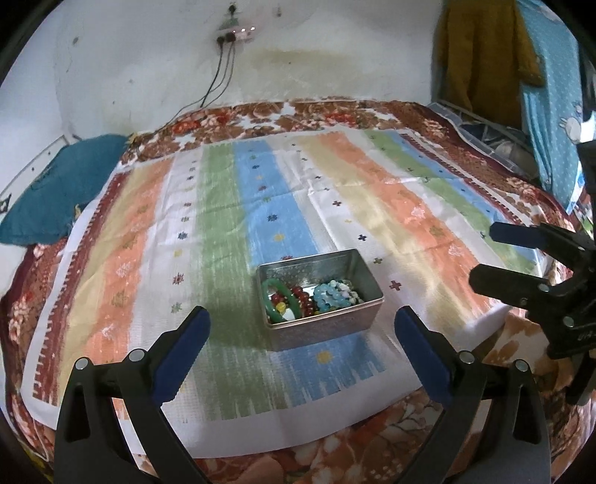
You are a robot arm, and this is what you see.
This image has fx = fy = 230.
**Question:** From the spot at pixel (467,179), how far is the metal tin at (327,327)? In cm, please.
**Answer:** 76.2 cm.

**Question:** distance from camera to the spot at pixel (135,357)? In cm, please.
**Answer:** 6.1 cm.

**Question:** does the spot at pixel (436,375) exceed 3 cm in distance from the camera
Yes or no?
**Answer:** Yes.

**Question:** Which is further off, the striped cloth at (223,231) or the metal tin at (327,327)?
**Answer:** The striped cloth.

